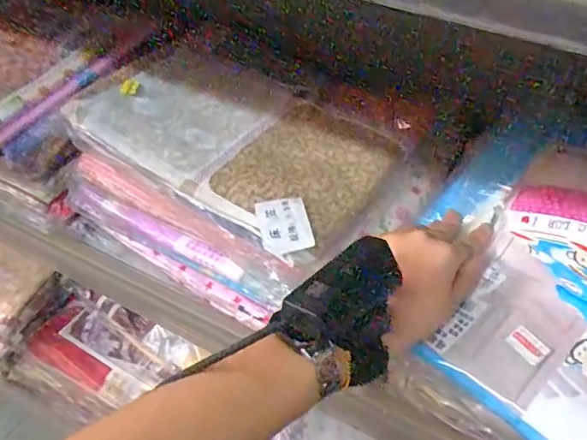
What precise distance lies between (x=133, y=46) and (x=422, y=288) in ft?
1.358

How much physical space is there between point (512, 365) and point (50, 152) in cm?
46.9

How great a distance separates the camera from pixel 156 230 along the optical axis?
1.633ft

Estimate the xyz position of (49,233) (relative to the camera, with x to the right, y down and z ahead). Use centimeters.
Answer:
(-28.3, 1.5, 58.0)

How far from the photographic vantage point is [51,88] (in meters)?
0.507

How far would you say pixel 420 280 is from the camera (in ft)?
1.125

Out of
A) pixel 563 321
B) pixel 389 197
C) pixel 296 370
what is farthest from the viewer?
pixel 389 197

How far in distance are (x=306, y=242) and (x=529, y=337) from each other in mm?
169

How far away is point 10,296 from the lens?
649mm

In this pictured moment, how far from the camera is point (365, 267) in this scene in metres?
0.289

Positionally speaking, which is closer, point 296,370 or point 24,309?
point 296,370

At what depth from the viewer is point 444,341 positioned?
341mm

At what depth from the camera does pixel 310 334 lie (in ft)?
0.915

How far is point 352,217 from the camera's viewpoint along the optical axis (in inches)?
16.78

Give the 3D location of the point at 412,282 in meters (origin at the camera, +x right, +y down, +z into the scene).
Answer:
(0.081, 0.043, 0.343)

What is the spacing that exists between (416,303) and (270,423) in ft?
0.427

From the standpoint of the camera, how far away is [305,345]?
0.279 metres

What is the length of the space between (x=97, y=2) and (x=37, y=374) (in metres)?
0.461

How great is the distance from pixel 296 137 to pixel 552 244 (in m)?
0.236

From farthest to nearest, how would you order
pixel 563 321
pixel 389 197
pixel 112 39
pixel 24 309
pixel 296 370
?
pixel 24 309, pixel 112 39, pixel 389 197, pixel 563 321, pixel 296 370

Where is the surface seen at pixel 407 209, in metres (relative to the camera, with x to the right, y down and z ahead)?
(0.104, -0.010, 0.458)

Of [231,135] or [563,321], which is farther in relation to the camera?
[231,135]

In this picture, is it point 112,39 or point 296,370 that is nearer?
point 296,370
